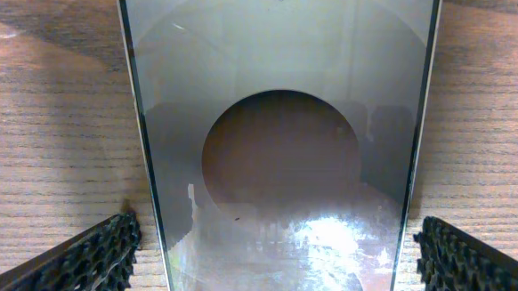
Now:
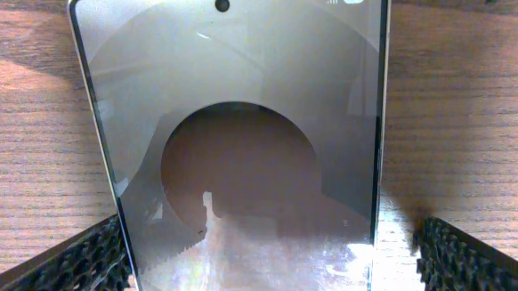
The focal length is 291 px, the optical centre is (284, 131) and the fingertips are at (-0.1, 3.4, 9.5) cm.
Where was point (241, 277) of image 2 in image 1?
[274, 262]
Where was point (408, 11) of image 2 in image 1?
[449, 9]
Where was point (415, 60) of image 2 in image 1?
[449, 57]
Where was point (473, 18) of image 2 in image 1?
[505, 19]
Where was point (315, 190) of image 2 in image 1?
[353, 178]
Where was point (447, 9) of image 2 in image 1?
[483, 9]
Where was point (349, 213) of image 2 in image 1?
[384, 199]
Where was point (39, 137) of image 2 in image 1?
[65, 120]
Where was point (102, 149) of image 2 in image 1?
[140, 131]
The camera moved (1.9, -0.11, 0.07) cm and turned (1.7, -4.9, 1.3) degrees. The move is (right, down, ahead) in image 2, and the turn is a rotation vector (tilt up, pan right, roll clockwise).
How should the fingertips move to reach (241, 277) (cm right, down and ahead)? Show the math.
Match in image 1: (274, 262)
Lens distortion: small
Corrected for the turn = (274, 262) rotated by (-1.7, 4.9, -1.3) degrees = (302, 273)
Disparity in x = 302 − 241 = 61 px
Pixels from centre = 302 − 284 = 18 px
Depth = (focal length × move right − pixels from centre × move ahead) ÷ disparity = (291 × 1.9 − 18 × 0.07) ÷ 61 = (552.9 − 1.26) ÷ 61 = 551.64 ÷ 61 = 9.0 cm
Right of the camera = (x − centre x) × depth ÷ focal length = (241 − 284) × 9.0 ÷ 291 = -1.3 cm
Down from the camera = (y − centre y) × depth ÷ focal length = (277 − 131) × 9.0 ÷ 291 = 4.5 cm
From the fingertips = (right, down, depth) − fingertips = (-1.3, 4.5, 9.0) − (-0.1, 3.4, 9.5) = (-1.2, 1.1, -0.5) cm
Between the fingers? yes
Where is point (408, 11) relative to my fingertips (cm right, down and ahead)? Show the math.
Match in image 1: (449, 9)
Lens distortion: small
Corrected for the turn = (449, 9) rotated by (-1.7, 4.9, -1.3) degrees = (478, 9)
Disparity in x = 478 − 408 = 70 px
Pixels from centre = 478 − 284 = 194 px
Depth = (focal length × move right − pixels from centre × move ahead) ÷ disparity = (291 × 1.9 − 194 × 0.07) ÷ 70 = (552.9 − 13.58) ÷ 70 = 539.32 ÷ 70 = 7.7 cm
Right of the camera = (x − centre x) × depth ÷ focal length = (408 − 284) × 7.7 ÷ 291 = 3.3 cm
Down from the camera = (y − centre y) × depth ÷ focal length = (11 − 131) × 7.7 ÷ 291 = -3.2 cm
From the fingertips = (right, down, depth) − fingertips = (3.3, -3.2, 7.7) − (-0.1, 3.4, 9.5) = (3.4, -6.6, -1.8) cm
Between the fingers? no
